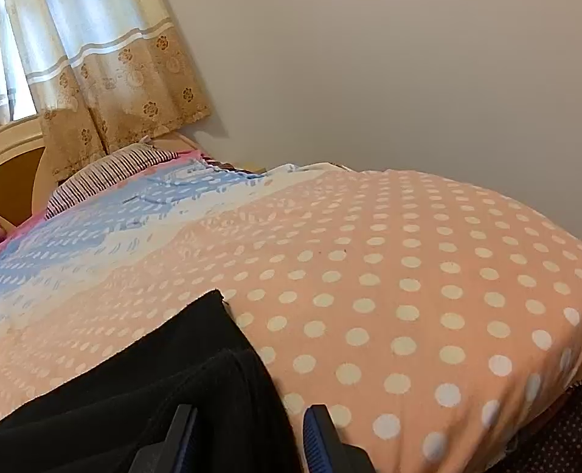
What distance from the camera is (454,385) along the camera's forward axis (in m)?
0.124

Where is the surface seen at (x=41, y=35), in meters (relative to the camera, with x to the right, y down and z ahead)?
(-1.218, -1.154, 1.436)

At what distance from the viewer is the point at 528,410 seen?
12.1cm

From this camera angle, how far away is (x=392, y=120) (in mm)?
1409

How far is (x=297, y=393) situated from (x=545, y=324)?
0.116 m

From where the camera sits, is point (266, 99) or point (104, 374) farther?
point (266, 99)

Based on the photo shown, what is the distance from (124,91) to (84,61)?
0.944 ft

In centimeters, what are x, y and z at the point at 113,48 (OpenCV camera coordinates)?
(-87.7, -105.5, 164.8)

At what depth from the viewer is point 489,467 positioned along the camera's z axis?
0.437ft

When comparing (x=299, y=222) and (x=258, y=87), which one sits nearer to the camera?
(x=299, y=222)

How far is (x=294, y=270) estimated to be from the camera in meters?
0.220

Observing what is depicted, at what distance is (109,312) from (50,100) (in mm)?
1838

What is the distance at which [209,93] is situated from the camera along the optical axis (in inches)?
77.78

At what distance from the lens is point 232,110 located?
2059 mm

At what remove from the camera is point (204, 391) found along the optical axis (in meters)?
0.124

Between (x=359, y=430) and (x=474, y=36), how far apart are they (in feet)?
3.866

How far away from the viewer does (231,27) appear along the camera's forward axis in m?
1.912

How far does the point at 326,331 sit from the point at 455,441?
0.255 ft

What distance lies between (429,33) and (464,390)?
4.135ft

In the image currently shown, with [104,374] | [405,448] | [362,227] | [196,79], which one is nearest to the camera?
[405,448]

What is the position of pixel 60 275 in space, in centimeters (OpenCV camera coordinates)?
(-40.8, 5.3, 57.4)

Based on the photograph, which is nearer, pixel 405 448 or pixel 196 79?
pixel 405 448

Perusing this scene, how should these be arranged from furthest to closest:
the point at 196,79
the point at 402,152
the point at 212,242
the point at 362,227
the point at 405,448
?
the point at 196,79
the point at 402,152
the point at 212,242
the point at 362,227
the point at 405,448
